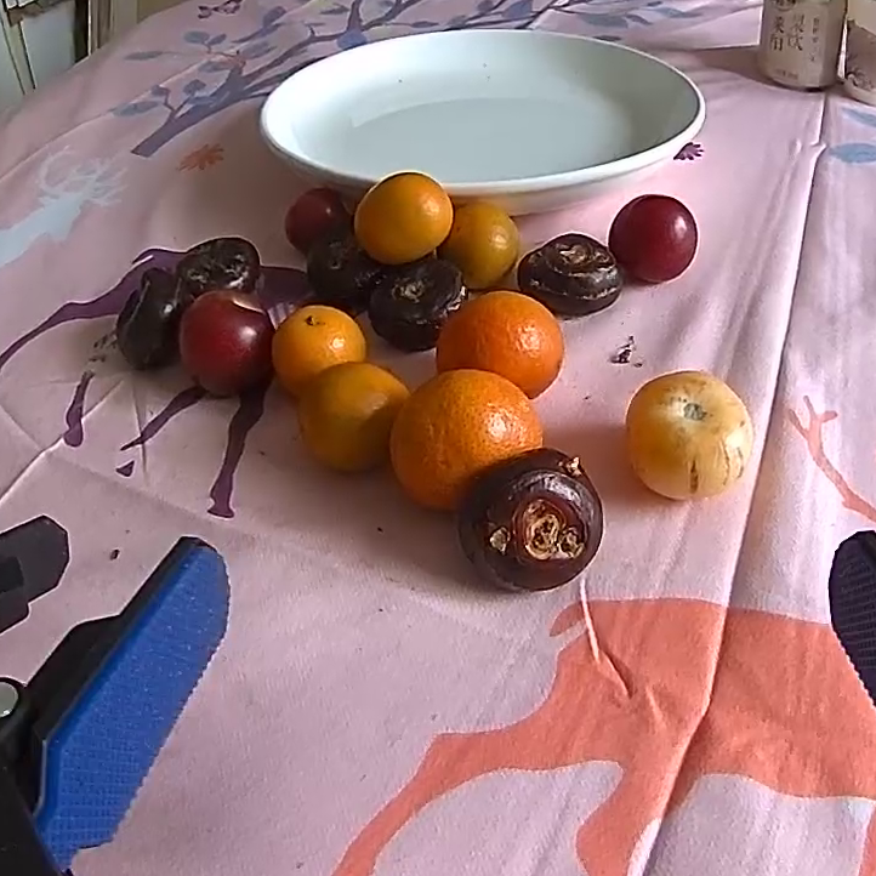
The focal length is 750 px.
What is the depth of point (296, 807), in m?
0.154
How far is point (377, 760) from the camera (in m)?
0.167
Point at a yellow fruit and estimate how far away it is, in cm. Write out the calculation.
Location: (686, 427)
Opposite edges: (625, 435), (752, 435)
Size in pixels = 752 - 625 = 127 px
Actual size ~ 4.0 cm
Distance from the camera = focal length * actual size / size in pixels = 750 * 4.0 / 127 = 23.6 cm
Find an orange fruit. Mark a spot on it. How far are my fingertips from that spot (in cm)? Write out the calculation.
Where the fingertips would meet: pixel (539, 538), depth ~ 12.9 cm
Orange fruit: pixel (464, 422), depth ~ 21.6 cm
Forward = object depth - fingertip depth = 21.6 - 12.9 = 8.7 cm
Right of the fingertips ~ -2.1 cm
Down from the fingertips ~ -1.0 cm
Distance = sqrt(forward**2 + right**2 + down**2) = sqrt(8.7**2 + (-2.1)**2 + (-1.0)**2) = 9.0 cm
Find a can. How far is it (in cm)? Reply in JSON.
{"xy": [801, 39], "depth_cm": 49.8}
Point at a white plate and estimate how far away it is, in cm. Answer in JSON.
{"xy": [524, 120], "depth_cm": 45.6}
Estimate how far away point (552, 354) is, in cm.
25.9
